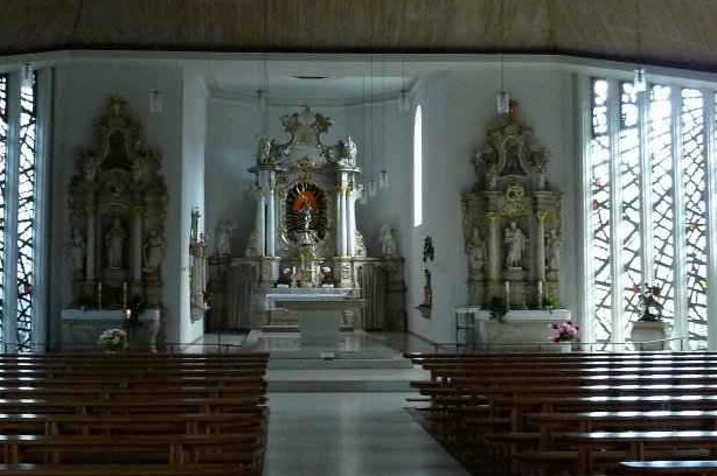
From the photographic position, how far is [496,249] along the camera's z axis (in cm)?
2003

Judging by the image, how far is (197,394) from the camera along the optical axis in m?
8.10

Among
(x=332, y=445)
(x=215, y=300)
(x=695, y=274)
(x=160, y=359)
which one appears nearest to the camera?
(x=332, y=445)

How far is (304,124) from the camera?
26217mm

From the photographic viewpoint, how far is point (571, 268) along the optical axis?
20226 millimetres

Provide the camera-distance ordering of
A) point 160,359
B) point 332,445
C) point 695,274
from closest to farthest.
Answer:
point 332,445
point 160,359
point 695,274

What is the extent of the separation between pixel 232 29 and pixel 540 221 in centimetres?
700

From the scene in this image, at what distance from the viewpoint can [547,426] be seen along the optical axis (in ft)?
22.3

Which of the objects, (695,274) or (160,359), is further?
(695,274)

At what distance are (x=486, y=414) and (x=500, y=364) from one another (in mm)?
2047

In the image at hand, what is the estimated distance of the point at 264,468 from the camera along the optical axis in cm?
781

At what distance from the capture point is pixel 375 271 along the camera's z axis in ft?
84.1

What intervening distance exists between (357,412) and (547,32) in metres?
10.7

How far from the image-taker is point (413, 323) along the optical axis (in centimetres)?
2487

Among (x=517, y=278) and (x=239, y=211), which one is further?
(x=239, y=211)

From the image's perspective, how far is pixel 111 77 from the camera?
19.7 meters

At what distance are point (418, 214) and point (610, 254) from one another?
5.09 metres

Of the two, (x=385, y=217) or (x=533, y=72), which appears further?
(x=385, y=217)

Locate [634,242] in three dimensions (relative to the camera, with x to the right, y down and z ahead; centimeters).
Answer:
(532, 8, 2000)

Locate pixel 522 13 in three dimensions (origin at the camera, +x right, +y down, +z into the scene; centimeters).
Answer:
(303, -417, 1906)

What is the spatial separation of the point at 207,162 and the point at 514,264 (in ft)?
31.1

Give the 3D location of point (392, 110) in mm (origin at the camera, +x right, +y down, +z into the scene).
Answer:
(881, -3301, 26337)

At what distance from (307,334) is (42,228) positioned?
5.68m
